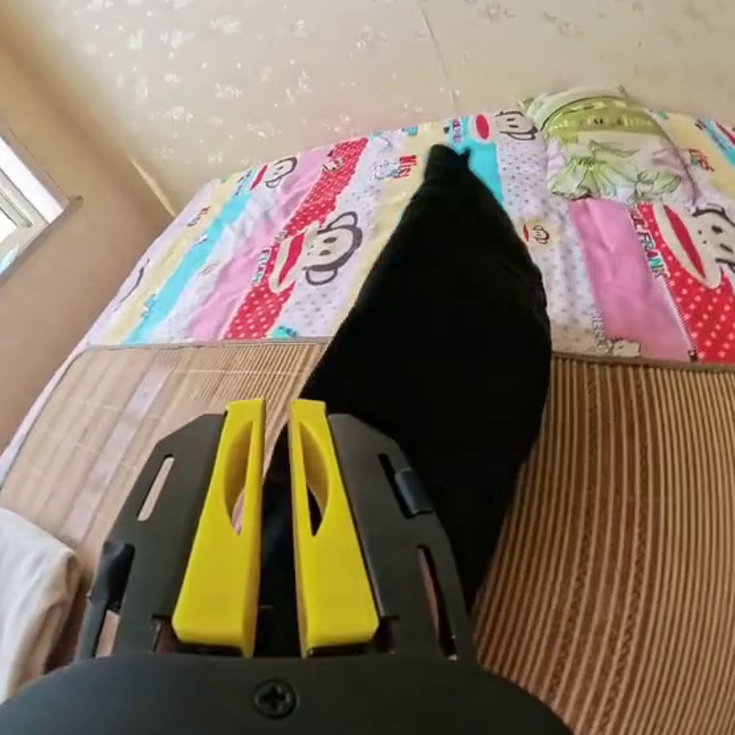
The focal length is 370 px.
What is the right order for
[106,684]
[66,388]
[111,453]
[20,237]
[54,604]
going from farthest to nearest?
[20,237] → [66,388] → [111,453] → [54,604] → [106,684]

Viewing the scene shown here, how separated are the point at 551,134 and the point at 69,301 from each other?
1757 millimetres

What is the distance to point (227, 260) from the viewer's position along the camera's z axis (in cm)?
86.0

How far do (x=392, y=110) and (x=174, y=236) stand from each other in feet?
2.748

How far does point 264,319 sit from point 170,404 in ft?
0.749

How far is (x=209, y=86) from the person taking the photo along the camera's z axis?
3.440ft

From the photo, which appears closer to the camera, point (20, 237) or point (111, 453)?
point (111, 453)

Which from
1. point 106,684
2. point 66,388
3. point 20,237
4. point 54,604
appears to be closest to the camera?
point 106,684

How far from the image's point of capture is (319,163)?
107.3 cm

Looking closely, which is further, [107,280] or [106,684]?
[107,280]

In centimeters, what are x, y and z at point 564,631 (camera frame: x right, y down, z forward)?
(18.8, 21.5, 25.5)

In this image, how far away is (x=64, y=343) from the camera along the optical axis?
1203 mm

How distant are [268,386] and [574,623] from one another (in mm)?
476

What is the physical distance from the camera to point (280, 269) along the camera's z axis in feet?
2.432

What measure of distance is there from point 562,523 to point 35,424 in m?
1.159

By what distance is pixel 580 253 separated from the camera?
537mm

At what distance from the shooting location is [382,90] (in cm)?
98.4

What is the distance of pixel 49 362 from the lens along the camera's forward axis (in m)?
1.142

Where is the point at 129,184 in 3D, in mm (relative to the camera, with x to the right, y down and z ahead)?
(-1085, -932, 1434)

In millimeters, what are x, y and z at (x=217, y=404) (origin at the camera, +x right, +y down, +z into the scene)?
(-230, 55, 538)

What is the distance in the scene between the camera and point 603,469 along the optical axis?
1.106 ft

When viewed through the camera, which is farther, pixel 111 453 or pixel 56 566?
pixel 111 453

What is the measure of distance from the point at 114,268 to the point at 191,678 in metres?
1.853
